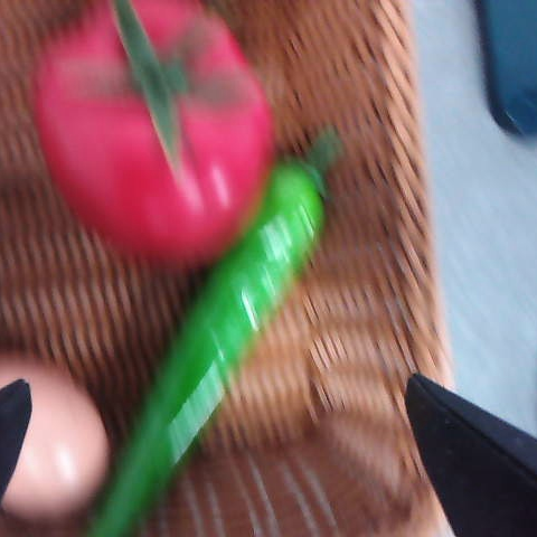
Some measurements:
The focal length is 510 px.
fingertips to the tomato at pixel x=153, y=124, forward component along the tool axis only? 1.7 inches or so.
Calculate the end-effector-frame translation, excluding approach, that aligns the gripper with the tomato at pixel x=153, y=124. The move is 0.8 inches left and 2.3 inches up.
